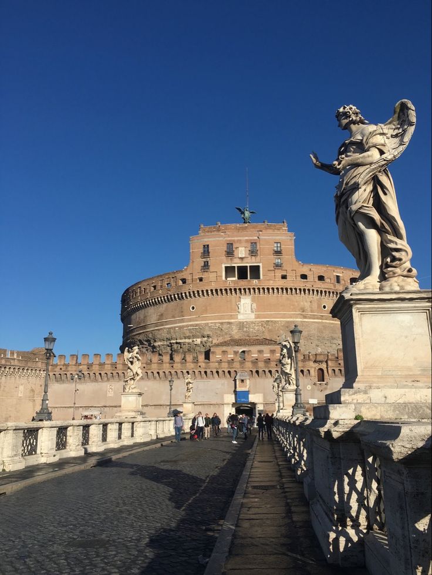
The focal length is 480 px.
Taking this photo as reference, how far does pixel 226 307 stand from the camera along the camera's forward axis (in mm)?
56000

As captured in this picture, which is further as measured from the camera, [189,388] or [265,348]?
[265,348]

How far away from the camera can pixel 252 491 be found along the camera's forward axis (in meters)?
6.65

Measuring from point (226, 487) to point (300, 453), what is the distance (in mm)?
1789

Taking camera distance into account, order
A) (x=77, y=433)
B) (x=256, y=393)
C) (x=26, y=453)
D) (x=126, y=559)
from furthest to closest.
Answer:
(x=256, y=393), (x=77, y=433), (x=26, y=453), (x=126, y=559)

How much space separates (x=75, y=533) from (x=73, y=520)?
0.61 metres

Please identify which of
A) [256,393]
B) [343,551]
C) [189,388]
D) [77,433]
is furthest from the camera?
[256,393]

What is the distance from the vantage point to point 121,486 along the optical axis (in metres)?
8.01

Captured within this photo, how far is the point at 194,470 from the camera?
10516mm

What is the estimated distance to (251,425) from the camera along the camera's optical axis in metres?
39.4

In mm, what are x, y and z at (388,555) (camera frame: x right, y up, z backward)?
(821, -1279, -2273)

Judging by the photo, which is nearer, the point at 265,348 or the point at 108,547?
the point at 108,547

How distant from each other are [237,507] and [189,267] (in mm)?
54327

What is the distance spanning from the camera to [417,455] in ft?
5.58

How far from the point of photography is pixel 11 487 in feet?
24.4

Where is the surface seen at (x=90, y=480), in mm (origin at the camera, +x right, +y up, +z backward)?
(-2294, -3523, -8695)

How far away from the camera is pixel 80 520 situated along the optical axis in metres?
5.45

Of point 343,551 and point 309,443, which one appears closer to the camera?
point 343,551

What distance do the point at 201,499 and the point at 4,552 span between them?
3.40m

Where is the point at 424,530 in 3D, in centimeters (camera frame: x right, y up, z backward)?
(80, -93, -183)

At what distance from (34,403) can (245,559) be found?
178ft

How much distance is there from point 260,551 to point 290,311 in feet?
173

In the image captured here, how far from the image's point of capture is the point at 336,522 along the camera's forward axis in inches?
115
